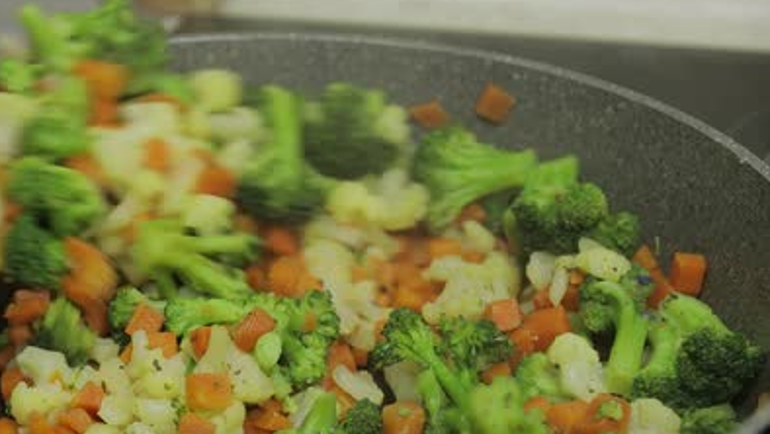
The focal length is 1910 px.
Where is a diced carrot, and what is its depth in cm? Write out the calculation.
Pixel: (88, 274)
Edge pixels: (75, 237), (98, 303)
Size in pixels = √((98 − 75)² + (303 − 237)²) = 70 px
Physical size ≈ 2.0 cm
Depth = focal length × physical size ÷ size in pixels = 1910 × 2.0 ÷ 70 = 54.6 cm
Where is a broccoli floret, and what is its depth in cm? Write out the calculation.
Pixel: (96, 38)
Edge pixels: (26, 32), (165, 42)
Size in pixels = √((165 − 26)² + (42 − 32)²) = 139 px
Physical size ≈ 4.2 cm
Depth = focal length × physical size ÷ size in pixels = 1910 × 4.2 ÷ 139 = 57.7 cm
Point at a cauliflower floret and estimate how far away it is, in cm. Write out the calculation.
Pixel: (471, 286)
Edge pixels: (423, 307), (516, 268)
Size in pixels = √((516 − 423)² + (307 − 268)²) = 101 px
Physical size ≈ 3.0 cm
Depth = focal length × physical size ÷ size in pixels = 1910 × 3.0 ÷ 101 = 56.7 cm
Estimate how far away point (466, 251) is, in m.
0.577
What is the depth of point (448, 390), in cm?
51.7
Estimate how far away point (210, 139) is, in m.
0.565
